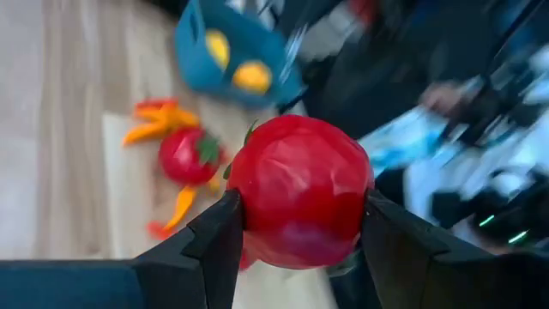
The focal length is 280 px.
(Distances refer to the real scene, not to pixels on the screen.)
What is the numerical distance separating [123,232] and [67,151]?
90 mm

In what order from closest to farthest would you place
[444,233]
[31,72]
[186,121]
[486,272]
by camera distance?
[486,272]
[444,233]
[31,72]
[186,121]

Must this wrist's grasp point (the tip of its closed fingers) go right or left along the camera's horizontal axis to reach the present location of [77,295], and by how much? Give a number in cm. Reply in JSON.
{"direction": "left", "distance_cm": 3.6}

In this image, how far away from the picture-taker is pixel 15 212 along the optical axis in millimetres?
210

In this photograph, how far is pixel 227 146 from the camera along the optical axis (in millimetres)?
414

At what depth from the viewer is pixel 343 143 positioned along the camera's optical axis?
0.112 meters

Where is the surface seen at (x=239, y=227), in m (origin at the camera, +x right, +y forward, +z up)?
(-0.013, 0.098, -0.025)

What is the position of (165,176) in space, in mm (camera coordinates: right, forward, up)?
(-126, 318, -22)

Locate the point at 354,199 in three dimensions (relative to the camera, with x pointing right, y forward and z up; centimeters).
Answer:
(2.9, 10.4, -1.6)

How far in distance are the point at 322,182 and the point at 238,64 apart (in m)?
0.439

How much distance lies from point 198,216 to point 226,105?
1.271 ft

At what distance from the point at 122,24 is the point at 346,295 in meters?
0.517

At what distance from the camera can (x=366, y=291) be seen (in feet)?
1.488

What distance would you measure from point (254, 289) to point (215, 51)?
13.06 inches

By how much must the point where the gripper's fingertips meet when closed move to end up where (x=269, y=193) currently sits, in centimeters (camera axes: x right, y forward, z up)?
(-1.3, -0.6, 0.5)

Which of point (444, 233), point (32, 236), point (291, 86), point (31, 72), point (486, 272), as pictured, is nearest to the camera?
point (486, 272)

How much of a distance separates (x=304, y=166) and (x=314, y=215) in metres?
0.018

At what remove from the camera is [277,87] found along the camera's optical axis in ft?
1.665

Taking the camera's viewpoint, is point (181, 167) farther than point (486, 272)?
Yes

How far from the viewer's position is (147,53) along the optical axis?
370mm

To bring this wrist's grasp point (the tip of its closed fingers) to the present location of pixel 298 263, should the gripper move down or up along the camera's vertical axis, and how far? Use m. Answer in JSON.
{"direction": "down", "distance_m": 0.023}

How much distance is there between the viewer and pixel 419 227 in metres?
0.074

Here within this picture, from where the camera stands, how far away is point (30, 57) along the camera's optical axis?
10.25 inches

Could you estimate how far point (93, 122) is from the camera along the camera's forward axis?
11.02 inches

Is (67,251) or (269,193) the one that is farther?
(67,251)

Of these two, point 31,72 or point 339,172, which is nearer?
point 339,172

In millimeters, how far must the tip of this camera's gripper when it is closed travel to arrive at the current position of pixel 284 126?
34
